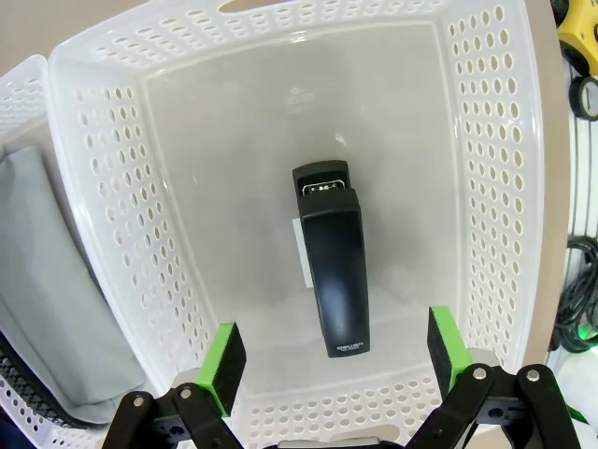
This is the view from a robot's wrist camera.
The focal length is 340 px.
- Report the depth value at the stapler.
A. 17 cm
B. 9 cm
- A
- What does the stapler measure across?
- 3 cm
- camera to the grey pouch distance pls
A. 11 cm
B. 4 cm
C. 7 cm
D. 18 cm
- D
